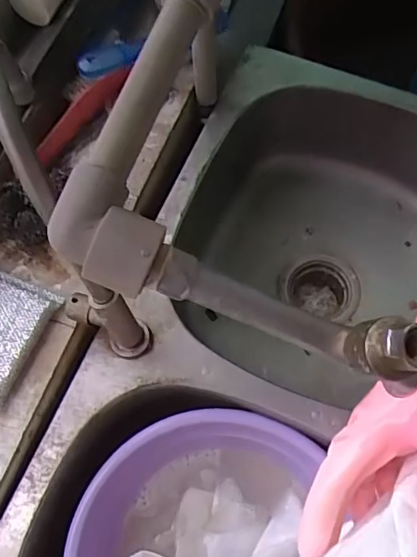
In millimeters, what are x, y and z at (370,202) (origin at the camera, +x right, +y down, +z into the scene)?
(228, -107, 744)

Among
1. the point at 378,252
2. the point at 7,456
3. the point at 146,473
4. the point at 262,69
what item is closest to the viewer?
the point at 7,456

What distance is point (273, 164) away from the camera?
0.734m

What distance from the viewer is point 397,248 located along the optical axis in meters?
0.737

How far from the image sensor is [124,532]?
57.2cm

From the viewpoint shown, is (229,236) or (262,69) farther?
(229,236)

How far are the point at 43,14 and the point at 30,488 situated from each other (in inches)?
18.84

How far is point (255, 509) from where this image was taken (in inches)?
22.69

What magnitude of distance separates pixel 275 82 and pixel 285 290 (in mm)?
265

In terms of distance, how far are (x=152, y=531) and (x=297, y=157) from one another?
506mm

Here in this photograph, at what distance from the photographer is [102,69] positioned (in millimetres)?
586

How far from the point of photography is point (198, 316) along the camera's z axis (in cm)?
68.8

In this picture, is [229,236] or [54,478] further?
[229,236]

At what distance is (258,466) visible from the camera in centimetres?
59.2

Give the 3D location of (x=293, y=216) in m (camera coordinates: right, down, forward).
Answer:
(0.121, -0.088, 0.753)

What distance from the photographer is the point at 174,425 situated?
0.535m

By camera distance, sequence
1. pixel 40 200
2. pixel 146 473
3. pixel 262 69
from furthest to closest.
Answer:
pixel 262 69
pixel 146 473
pixel 40 200

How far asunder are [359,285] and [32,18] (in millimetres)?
511

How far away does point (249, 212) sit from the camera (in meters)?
0.750

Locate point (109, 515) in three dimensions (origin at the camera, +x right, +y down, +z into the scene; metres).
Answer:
(-0.110, 0.263, 0.582)

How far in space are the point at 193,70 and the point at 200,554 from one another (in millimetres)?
542

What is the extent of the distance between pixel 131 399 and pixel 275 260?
0.320 meters
